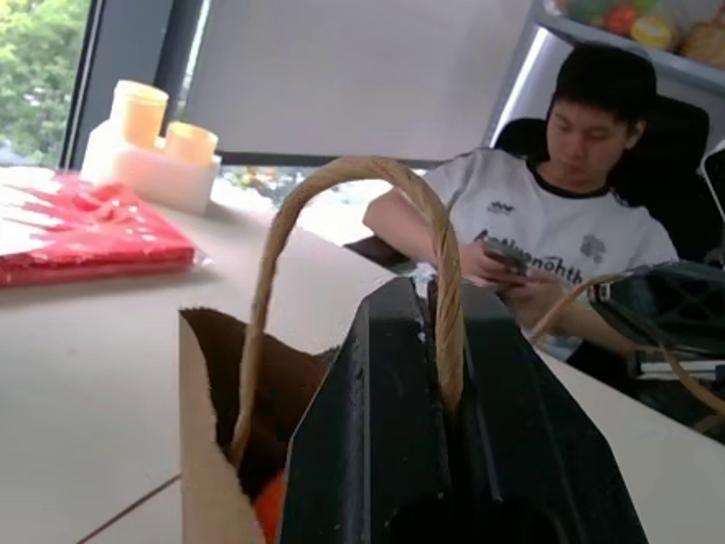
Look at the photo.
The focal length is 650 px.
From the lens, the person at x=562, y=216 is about 118 cm away.
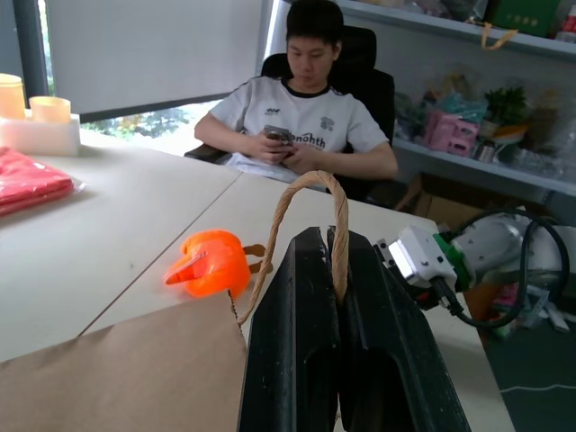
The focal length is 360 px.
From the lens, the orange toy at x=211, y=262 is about 38 cm away.
